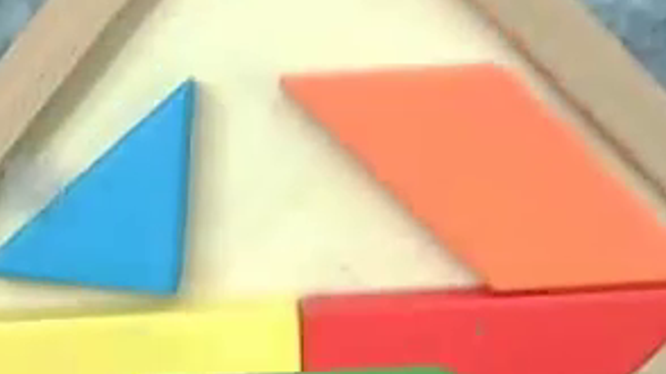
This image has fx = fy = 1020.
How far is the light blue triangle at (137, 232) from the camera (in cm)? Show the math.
Physical span: about 2.3 cm
Endpoints: (84, 173), (180, 279)
Apparent span = sqrt((180 - 84)^2 + (279 - 173)^2) = 143 px
Distance = focal length * physical span / apparent span = 1020 * 2.3 / 143 = 16.4 cm
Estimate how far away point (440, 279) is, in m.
0.171
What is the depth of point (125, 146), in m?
0.163
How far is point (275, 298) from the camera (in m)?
0.174
